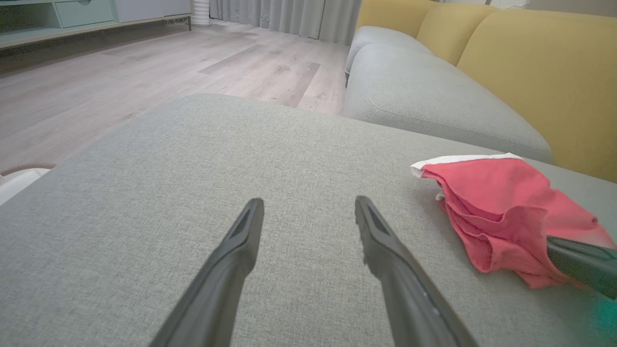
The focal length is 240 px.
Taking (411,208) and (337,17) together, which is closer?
(411,208)

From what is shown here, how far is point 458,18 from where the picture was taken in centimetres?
151.7

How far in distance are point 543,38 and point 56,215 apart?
1358 millimetres

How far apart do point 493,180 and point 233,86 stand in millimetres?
1520

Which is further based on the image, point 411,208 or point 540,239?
point 411,208

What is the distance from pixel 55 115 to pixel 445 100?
59.58 inches

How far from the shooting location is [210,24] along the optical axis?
117.46 inches

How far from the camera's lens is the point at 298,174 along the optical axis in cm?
27.5

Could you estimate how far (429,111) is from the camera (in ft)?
2.08

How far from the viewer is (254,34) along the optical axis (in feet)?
9.56

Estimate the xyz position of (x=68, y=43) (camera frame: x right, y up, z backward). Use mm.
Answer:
(-1819, 1069, -1664)

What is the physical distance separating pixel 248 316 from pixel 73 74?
1.85 metres

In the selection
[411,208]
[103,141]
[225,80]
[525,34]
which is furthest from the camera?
[225,80]

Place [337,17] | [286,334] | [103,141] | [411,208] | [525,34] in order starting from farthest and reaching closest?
[337,17] → [525,34] → [103,141] → [411,208] → [286,334]

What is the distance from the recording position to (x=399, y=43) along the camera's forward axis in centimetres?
165.1

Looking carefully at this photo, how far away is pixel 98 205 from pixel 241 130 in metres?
0.19

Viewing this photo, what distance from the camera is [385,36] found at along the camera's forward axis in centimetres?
180.2

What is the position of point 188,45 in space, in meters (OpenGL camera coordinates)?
(-1.074, 1.250, -2.069)

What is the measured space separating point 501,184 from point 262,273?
0.25 m

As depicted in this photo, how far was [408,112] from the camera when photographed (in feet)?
2.06

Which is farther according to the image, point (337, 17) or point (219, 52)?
point (337, 17)

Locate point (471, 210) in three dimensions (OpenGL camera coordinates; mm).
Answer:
(153, -25, -219)

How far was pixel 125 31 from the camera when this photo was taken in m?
2.17
